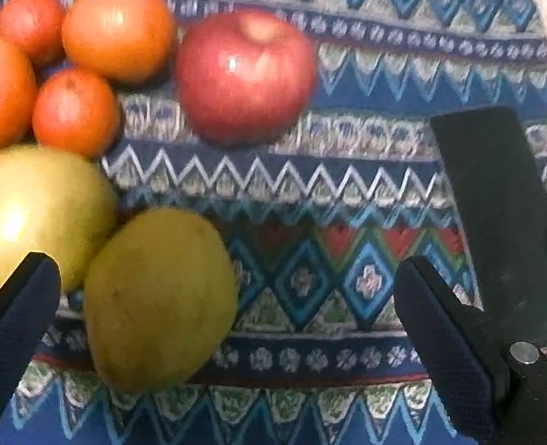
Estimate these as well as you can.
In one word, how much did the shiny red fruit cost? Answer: Unknown
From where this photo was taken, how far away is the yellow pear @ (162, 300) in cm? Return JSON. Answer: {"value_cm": 15.0}
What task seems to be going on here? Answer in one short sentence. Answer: A gripper seems to be reaching in to pick up a piece of fruit.
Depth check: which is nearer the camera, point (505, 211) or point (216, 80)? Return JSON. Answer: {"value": "point (216, 80)"}
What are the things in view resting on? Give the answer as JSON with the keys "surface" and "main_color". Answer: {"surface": "patterned cloth", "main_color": "blue"}
